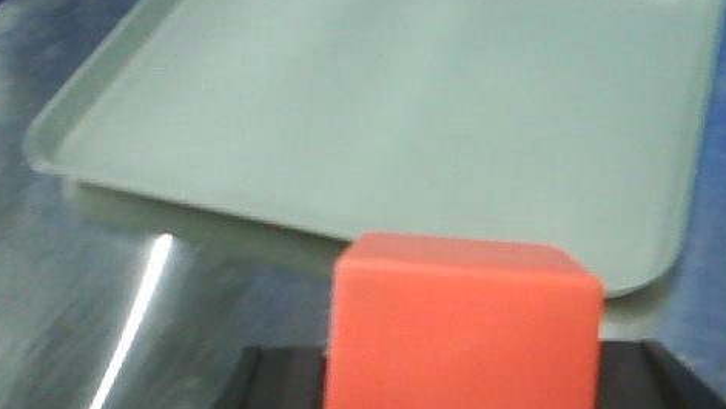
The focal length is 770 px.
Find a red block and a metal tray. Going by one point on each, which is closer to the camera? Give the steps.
Red block: at (464, 346), depth ≈ 9.3 cm
Metal tray: at (330, 76), depth ≈ 41.9 cm
Comparison: 9.3 < 41.9
Closer to the camera: red block
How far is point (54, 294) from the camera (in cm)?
35.8
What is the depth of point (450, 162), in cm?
37.1
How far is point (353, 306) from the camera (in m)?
0.093
